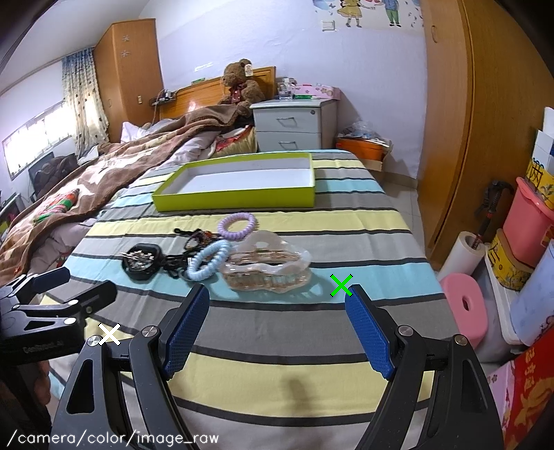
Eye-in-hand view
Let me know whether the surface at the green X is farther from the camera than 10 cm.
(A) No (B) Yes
(B) Yes
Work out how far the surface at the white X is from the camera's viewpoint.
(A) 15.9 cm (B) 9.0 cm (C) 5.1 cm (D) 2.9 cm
(A) 15.9 cm
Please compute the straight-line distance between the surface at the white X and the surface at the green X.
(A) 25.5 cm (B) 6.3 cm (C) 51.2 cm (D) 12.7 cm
(A) 25.5 cm
